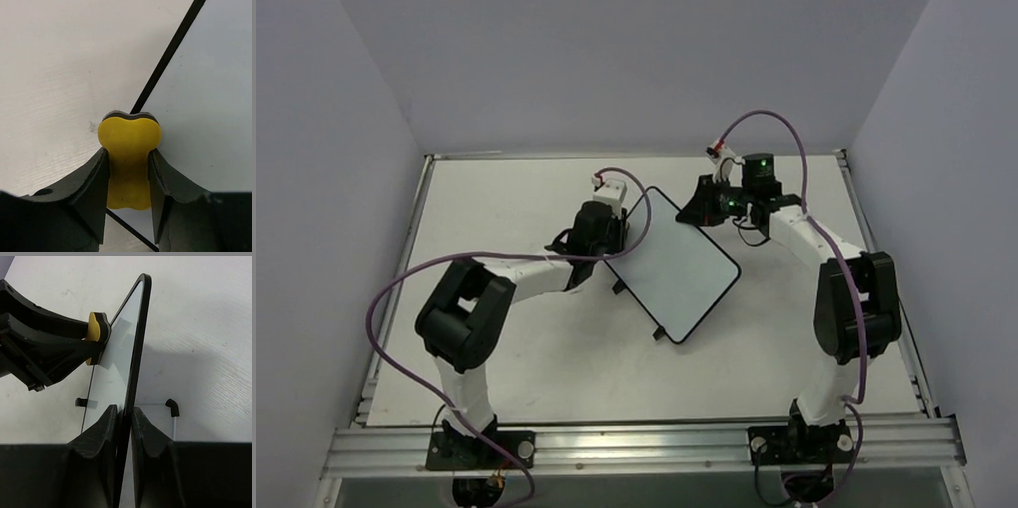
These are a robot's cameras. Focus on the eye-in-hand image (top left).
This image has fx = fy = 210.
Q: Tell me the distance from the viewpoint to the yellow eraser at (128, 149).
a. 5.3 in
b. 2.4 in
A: a. 5.3 in
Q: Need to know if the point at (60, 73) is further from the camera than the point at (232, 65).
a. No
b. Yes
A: b. Yes
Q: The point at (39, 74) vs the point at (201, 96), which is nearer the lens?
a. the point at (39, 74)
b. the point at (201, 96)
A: b. the point at (201, 96)
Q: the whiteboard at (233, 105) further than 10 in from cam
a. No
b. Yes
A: a. No
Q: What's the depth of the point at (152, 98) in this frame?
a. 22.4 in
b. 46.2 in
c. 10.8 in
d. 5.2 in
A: d. 5.2 in
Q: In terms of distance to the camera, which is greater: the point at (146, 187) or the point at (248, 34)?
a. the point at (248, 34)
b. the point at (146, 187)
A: a. the point at (248, 34)
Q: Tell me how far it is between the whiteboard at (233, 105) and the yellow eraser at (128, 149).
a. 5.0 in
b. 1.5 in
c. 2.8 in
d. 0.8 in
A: c. 2.8 in
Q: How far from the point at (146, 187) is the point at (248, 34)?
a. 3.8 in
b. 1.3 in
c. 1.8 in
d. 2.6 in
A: a. 3.8 in
